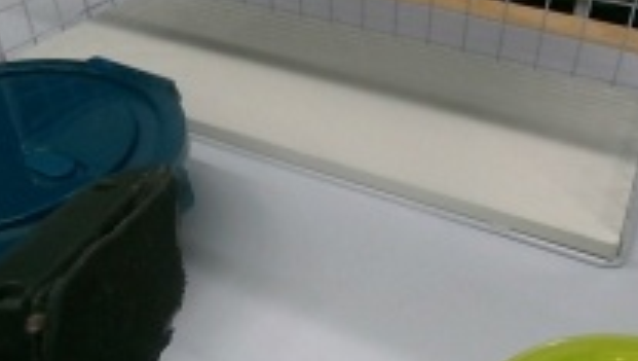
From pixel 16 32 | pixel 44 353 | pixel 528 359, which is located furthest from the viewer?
pixel 16 32

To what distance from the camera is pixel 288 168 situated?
0.372m

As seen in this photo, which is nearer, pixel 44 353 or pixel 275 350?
pixel 44 353

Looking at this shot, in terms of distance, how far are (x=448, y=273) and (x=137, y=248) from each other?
24.2 cm

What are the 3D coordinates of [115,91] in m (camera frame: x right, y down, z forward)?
(-0.091, -0.041, 0.312)

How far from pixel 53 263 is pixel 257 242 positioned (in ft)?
0.845

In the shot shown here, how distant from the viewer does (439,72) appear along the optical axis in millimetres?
430

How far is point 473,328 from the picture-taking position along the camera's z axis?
28.0 centimetres

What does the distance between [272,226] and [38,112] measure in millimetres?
117

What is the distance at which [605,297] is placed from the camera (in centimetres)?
29.2

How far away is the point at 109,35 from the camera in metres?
0.482

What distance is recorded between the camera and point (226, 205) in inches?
13.78

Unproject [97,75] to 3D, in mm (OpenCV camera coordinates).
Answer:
(-102, -49, 320)

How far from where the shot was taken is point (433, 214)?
1.112 feet

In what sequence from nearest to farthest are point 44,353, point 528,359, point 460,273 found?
point 44,353, point 528,359, point 460,273

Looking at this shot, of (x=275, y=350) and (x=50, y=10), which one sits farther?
(x=50, y=10)

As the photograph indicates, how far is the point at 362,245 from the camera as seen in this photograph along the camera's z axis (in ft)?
1.062

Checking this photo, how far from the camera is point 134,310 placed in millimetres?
82

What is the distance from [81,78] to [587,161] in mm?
258

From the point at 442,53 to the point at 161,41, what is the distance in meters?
0.193

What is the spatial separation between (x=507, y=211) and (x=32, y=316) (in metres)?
0.281

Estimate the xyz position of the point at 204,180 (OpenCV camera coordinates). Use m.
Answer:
(-0.060, 0.000, 0.368)

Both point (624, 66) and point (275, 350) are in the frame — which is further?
point (624, 66)
